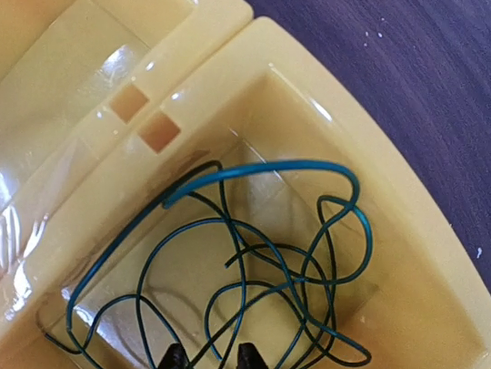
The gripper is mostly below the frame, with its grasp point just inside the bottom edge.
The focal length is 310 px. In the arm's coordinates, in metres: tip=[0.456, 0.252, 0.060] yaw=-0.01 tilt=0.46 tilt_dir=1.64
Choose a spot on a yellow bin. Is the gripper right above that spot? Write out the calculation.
Yellow bin: at (69, 94)
Going straight down, the gripper lands at: (214, 316)
Offset right in the picture: about -0.070 m
Offset up in the picture: about 0.107 m
Picture right, in the arm's axes = (cos(yaw), sin(yaw)) = (cos(-0.01), sin(-0.01)) = (1.000, -0.010)
Picture up, in the arm's axes = (-sin(yaw), cos(yaw)) = (0.010, 1.000)
Move = offset right * picture right + offset up * picture up = -0.070 * (1.000, -0.010) + 0.107 * (0.010, 1.000) = (-0.069, 0.108) m
Target = tip + move = (0.456, 0.252) + (-0.069, 0.108) = (0.387, 0.360) m
Distance to move = sqrt((-0.069)^2 + 0.108^2) = 0.128 m
Lined up (within 0.02 m)? 0.128 >= 0.02, so no
